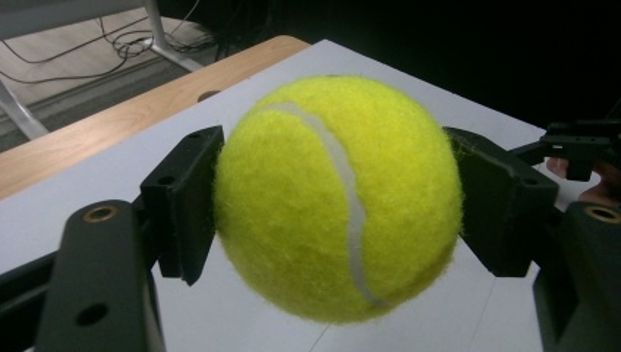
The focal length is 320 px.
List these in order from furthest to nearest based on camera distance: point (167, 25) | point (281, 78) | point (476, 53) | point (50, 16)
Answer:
point (167, 25), point (50, 16), point (476, 53), point (281, 78)

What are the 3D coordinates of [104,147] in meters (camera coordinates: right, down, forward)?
(-0.250, -0.035, 0.384)

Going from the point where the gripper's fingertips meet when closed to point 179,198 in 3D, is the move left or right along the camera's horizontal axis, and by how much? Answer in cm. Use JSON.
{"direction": "left", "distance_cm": 3.6}

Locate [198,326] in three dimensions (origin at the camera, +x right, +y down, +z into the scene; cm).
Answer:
(-8.2, 11.0, 23.2)

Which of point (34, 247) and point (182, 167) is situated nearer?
point (182, 167)

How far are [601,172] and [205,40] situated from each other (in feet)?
7.044

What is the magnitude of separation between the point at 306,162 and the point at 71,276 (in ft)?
0.160

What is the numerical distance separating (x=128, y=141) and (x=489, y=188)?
0.379 m

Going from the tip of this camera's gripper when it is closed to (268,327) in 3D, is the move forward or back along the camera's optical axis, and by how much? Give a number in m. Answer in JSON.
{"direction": "forward", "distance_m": 0.128}

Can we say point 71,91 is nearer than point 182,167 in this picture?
No

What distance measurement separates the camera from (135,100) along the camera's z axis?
452 millimetres

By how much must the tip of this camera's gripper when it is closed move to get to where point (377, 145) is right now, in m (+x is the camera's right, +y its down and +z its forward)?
(0.010, -0.002, -0.036)

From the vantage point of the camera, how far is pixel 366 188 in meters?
0.069

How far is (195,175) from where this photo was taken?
0.272 feet

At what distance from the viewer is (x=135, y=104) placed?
445 millimetres

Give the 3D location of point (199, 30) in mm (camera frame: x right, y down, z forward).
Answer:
(-731, -967, 2094)

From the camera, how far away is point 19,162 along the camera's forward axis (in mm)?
353

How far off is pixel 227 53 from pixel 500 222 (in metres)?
2.084

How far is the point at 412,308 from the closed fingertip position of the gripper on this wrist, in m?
0.202

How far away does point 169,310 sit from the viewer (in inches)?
9.36

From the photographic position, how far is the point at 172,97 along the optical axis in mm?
464

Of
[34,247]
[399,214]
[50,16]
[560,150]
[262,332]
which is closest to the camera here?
[399,214]

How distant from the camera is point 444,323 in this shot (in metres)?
0.251

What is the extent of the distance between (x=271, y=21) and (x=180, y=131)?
1313 millimetres

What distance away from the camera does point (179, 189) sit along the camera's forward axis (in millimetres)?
75

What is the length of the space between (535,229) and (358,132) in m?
0.051

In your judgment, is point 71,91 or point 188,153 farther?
point 71,91
